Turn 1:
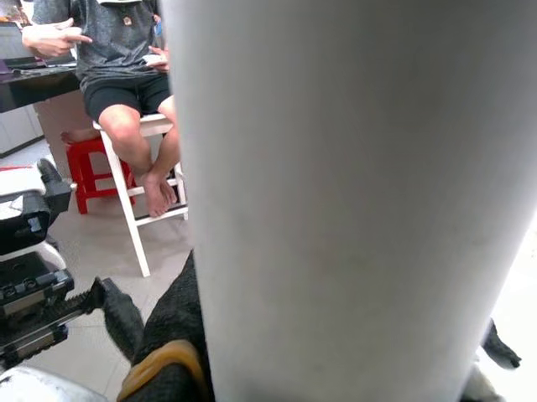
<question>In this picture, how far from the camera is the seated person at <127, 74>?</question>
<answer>approximately 116cm</answer>
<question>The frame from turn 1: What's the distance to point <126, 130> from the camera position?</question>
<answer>approximately 105cm</answer>
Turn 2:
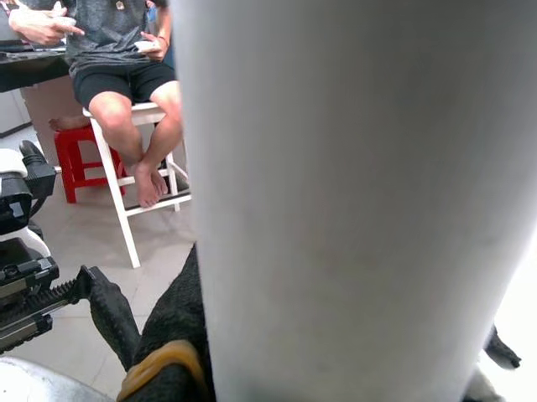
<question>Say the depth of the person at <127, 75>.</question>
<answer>approximately 116cm</answer>
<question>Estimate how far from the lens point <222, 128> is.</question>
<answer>approximately 5cm</answer>
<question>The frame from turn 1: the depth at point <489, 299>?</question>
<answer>approximately 6cm</answer>
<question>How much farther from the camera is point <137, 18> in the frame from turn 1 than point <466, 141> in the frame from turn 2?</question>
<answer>114cm</answer>
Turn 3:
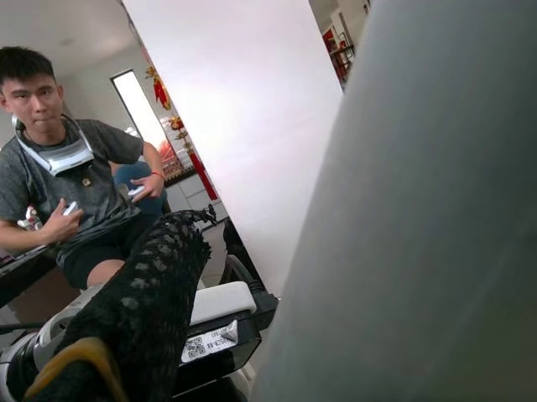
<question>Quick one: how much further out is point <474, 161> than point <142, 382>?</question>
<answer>approximately 3cm</answer>
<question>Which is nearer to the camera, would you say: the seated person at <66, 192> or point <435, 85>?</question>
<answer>point <435, 85></answer>
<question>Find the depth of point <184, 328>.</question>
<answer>approximately 8cm</answer>
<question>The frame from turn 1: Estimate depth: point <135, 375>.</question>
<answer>approximately 6cm</answer>
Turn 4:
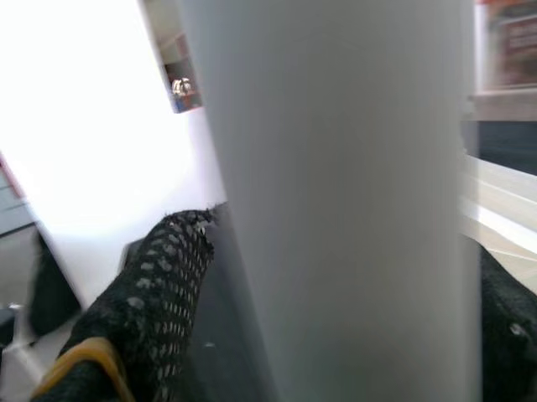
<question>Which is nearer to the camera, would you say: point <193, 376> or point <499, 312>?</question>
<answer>point <499, 312></answer>
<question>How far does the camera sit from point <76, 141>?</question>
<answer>approximately 77cm</answer>
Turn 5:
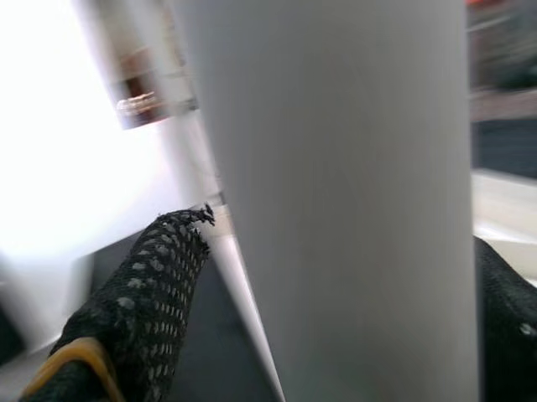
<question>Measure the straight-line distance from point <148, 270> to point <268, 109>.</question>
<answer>approximately 4cm</answer>
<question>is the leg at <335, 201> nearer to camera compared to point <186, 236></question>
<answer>yes</answer>
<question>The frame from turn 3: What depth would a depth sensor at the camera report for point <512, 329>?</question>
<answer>approximately 8cm</answer>
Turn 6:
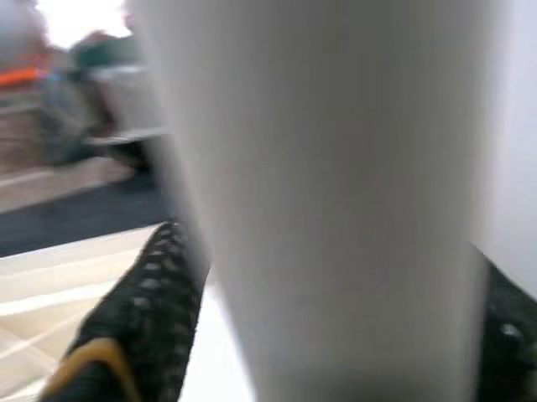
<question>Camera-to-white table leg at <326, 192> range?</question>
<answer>approximately 5cm</answer>
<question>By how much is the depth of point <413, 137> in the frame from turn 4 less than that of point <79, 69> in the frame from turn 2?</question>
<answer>101cm</answer>
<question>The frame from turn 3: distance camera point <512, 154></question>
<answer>approximately 9cm</answer>
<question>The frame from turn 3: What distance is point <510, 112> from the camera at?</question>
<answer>approximately 9cm</answer>
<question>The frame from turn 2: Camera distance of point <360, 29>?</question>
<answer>approximately 4cm</answer>
